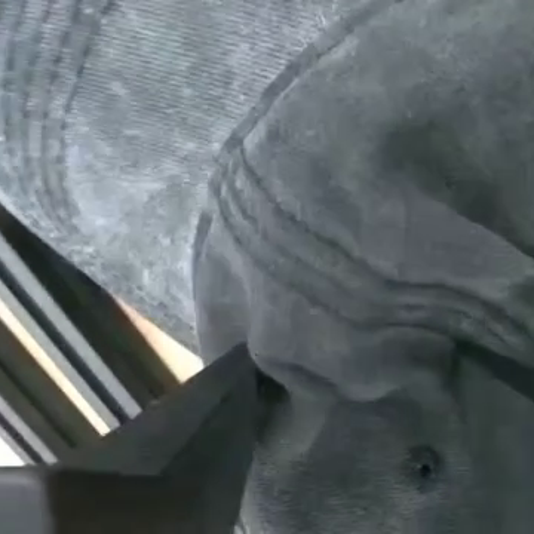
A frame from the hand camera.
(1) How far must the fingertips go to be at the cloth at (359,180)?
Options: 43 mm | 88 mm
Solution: 43 mm
